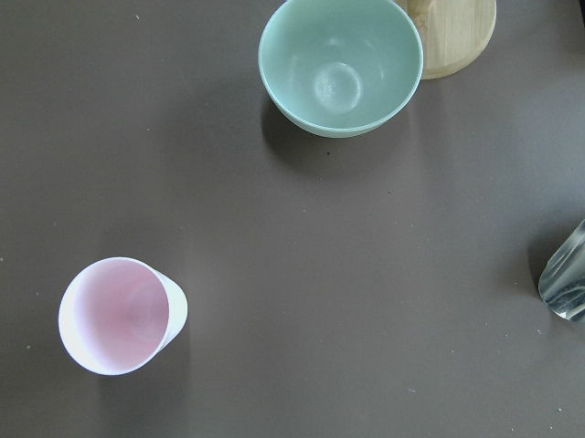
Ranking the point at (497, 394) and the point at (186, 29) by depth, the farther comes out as the point at (186, 29).
